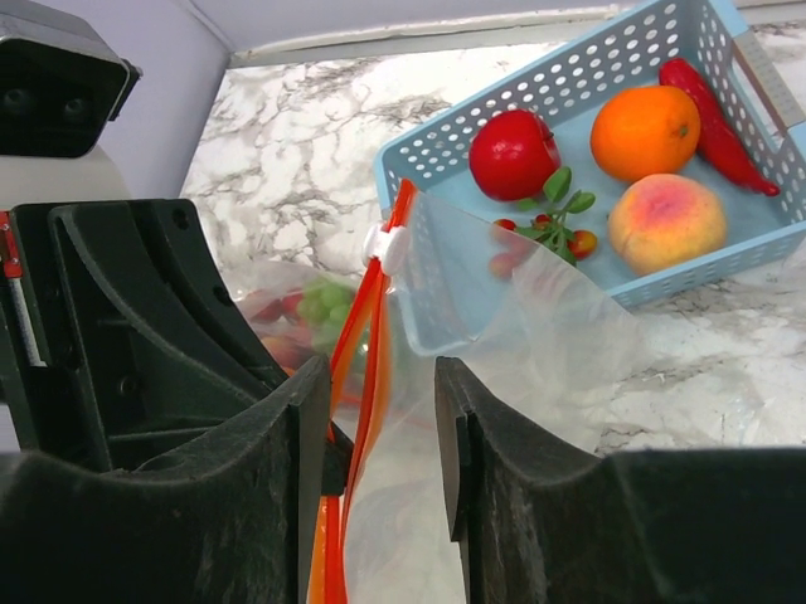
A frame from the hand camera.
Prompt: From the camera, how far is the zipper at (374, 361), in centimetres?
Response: 16.0

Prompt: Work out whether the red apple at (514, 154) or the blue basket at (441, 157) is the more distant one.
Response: blue basket

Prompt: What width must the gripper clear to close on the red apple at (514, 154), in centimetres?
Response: 7.2

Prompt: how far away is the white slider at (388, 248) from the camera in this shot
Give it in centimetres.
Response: 15.0

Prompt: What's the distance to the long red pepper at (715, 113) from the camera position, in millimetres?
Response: 383

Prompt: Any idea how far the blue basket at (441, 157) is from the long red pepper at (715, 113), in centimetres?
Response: 23.2

